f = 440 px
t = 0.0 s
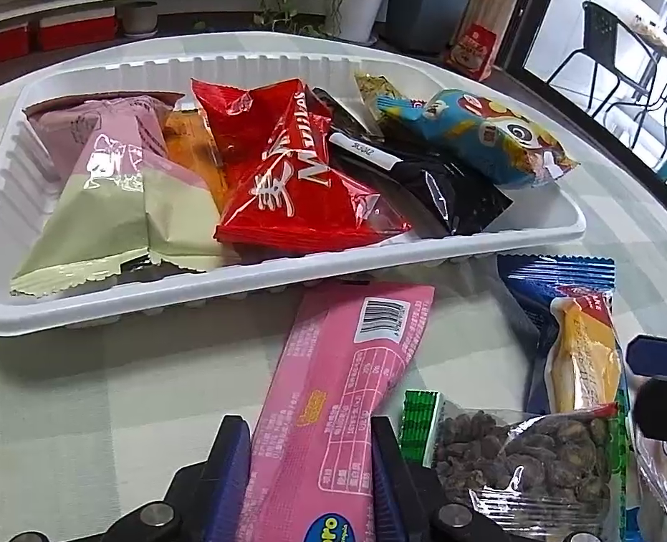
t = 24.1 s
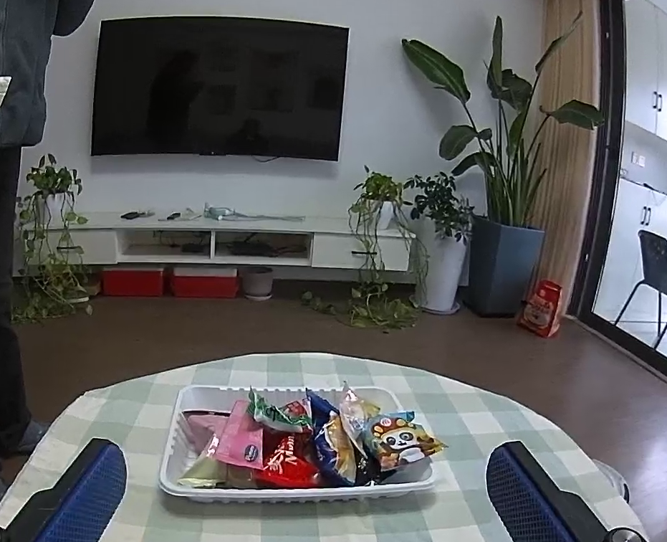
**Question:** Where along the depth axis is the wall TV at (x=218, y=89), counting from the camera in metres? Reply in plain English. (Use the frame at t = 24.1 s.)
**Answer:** About 2.182 meters from the camera.

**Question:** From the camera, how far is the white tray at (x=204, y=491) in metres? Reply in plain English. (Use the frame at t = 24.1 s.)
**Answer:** I'd say 0.376 meters.

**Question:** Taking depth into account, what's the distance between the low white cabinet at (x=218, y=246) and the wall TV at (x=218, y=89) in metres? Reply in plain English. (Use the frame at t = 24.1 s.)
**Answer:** Best guess: 0.857 meters.

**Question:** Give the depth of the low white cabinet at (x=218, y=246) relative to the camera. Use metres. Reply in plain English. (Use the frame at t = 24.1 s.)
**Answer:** 2.278 meters, roughly.

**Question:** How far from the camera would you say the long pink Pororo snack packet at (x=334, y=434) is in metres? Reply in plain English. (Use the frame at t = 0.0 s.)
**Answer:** I'd estimate 0.108 meters.

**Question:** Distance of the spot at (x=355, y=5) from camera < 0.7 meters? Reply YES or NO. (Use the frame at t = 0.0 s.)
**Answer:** NO

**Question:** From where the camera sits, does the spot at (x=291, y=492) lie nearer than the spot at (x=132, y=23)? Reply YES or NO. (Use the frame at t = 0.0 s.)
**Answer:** YES

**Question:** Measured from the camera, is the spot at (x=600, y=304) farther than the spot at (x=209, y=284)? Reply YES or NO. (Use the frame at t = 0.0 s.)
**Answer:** YES

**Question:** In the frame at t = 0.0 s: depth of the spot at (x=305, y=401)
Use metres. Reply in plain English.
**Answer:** Roughly 0.121 meters.

